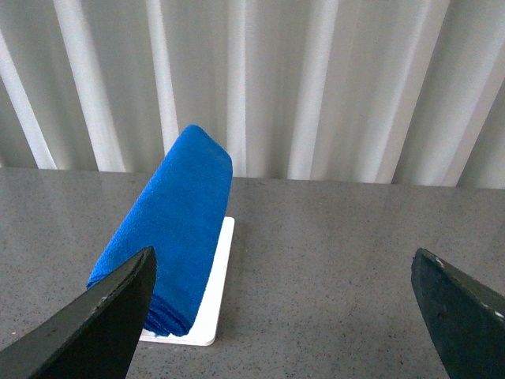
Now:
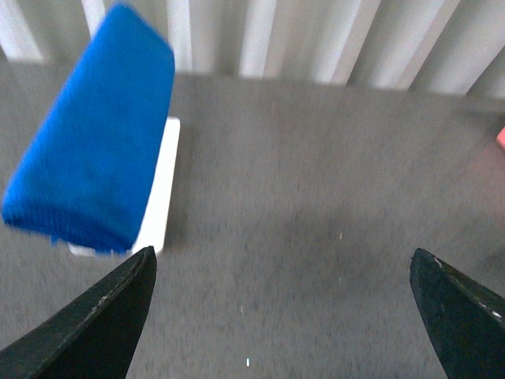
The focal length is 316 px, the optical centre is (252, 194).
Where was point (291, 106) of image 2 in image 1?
[338, 203]
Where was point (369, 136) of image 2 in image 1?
[421, 231]
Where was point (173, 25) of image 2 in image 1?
[231, 138]
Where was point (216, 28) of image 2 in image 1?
[268, 139]
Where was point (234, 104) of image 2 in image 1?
[284, 203]
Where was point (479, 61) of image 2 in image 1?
out of view
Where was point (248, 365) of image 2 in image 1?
out of view
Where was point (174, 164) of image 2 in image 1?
[228, 257]
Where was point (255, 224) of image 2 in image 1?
[307, 319]
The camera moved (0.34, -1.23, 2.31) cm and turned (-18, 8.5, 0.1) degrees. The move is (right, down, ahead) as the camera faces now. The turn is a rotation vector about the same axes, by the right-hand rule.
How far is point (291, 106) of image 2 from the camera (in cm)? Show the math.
In image 1: (338, 203)
Lens distortion: small
With the camera's turn undone = (338, 203) rotated by (18, -8.5, -0.1) degrees = (291, 102)
Shift in y = 102 - 106 = -4 px, too small to triangulate
Depth: about 59.8 cm
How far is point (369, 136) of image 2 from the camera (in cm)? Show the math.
In image 1: (421, 231)
Lens distortion: small
With the camera's turn undone = (421, 231) rotated by (18, -8.5, -0.1) degrees = (366, 131)
Shift in y = 131 - 136 = -5 px, too small to triangulate
Depth: about 57.1 cm
